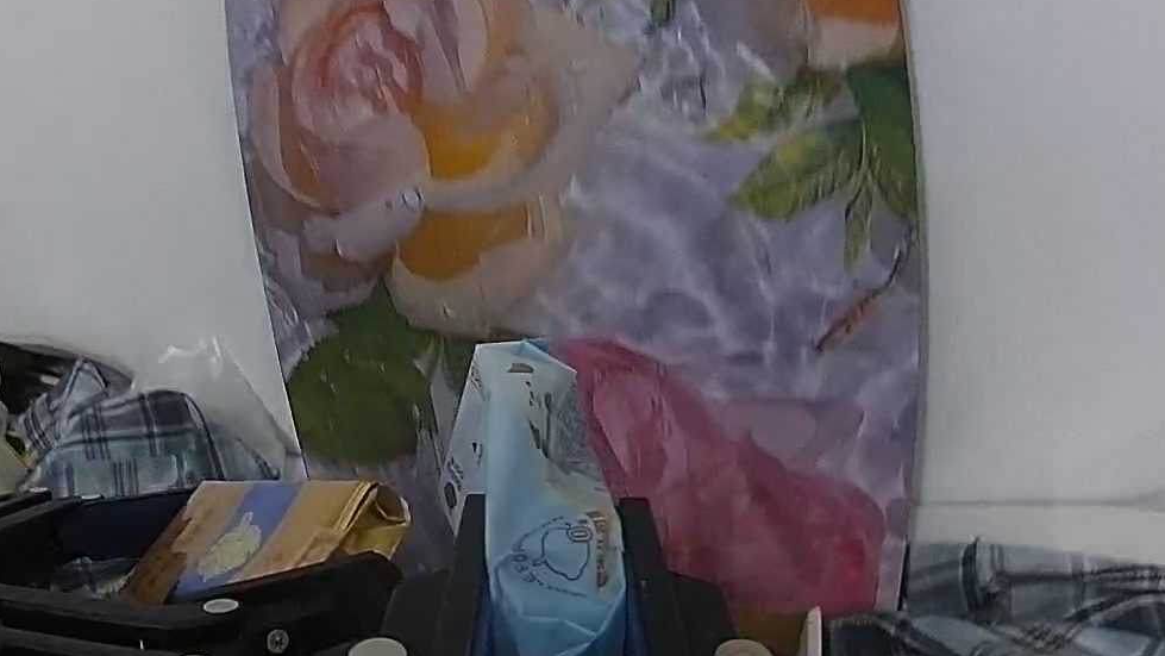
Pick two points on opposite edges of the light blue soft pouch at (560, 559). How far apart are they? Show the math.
True span ≈ 2.0 cm
Edges: (488, 572), (620, 549)
Span in pixels = sqrt((620 - 488)^2 + (572 - 549)^2) = 134 px
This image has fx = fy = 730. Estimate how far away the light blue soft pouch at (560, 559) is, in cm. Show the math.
Depth = focal length * true span / span in pixels = 730 * 2.0 / 134 = 10.9 cm
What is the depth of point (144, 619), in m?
0.113
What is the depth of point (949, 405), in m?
0.275
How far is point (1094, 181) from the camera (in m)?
0.209
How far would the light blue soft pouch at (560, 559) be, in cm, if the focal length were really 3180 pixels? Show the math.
Depth = focal length * true span / span in pixels = 3180 * 2.0 / 134 = 47.5 cm
